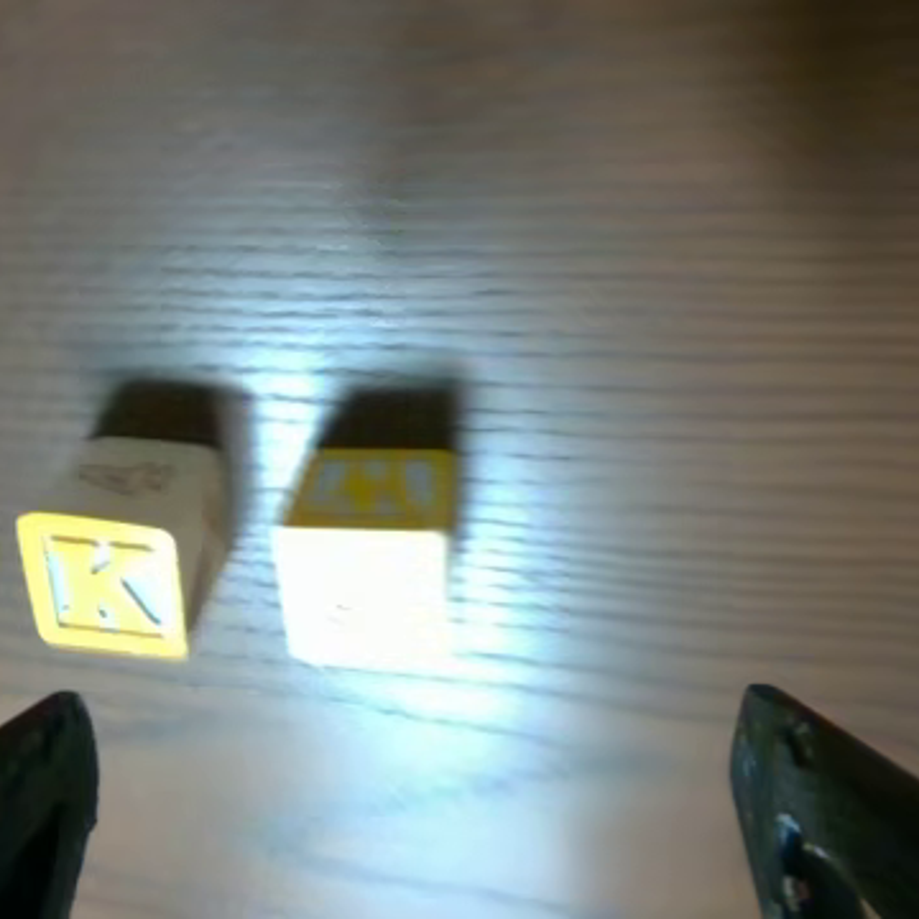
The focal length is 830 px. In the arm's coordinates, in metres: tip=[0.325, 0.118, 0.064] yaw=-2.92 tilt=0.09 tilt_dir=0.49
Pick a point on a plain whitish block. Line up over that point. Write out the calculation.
Plain whitish block: at (363, 534)
Where the gripper would land: (426, 535)
Gap right in the picture ≈ -0.010 m
Gap up in the picture ≈ 0.000 m
Picture right, in the arm's axes = (cos(yaw), sin(yaw)) = (cos(-2.92), sin(-2.92)) = (-0.976, -0.220)
Picture up, in the arm's axes = (-sin(yaw), cos(yaw)) = (0.220, -0.976)
Move = gap right · picture right + gap up · picture up = -0.010 · (-0.976, -0.220) + 0.000 · (0.220, -0.976) = (0.010, 0.002) m
Target = tip + move = (0.325, 0.118) + (0.010, 0.002) = (0.335, 0.120) m
Distance to move = √(0.010² + 0.002²) = 0.010 m
Lined up before moving (within 0.02 m)? 0.010 < 0.02, so yes
